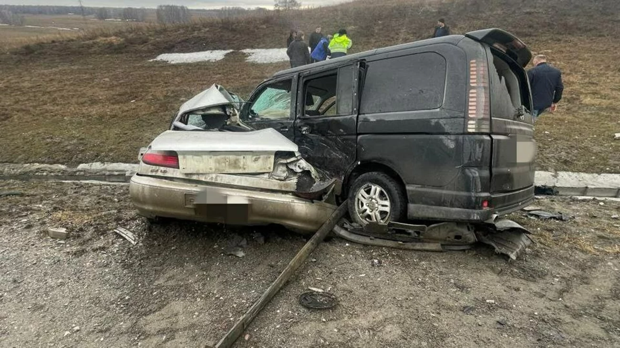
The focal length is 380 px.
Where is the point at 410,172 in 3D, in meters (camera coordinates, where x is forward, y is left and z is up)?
(3.21, -0.85, 0.02)

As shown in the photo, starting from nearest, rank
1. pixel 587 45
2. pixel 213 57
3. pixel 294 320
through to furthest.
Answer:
1. pixel 294 320
2. pixel 587 45
3. pixel 213 57

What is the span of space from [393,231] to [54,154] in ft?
23.8

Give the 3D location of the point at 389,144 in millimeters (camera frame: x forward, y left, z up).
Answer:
(3314, -694, 263)

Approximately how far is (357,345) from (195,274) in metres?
1.57

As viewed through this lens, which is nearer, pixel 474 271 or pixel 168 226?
pixel 474 271

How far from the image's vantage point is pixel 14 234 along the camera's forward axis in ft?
13.4

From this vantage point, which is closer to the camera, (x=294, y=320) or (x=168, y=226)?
(x=294, y=320)

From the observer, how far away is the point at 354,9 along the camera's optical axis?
21984mm

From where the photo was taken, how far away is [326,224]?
11.2ft

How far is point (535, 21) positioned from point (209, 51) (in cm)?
1494

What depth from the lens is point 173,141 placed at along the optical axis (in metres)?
3.46

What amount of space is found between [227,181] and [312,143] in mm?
1075

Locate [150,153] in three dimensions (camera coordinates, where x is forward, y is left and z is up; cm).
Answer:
(347, 146, 19)

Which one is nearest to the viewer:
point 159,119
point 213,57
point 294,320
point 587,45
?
point 294,320

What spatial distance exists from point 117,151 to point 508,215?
276 inches

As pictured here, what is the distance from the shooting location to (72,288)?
3.05 m

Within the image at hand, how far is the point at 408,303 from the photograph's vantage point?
2689mm

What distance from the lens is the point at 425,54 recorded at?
3201 millimetres

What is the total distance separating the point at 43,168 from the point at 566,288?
8153mm

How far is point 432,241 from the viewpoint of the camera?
3.35m

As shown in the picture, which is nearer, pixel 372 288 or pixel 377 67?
pixel 372 288

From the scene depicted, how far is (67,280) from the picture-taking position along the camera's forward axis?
10.4 feet
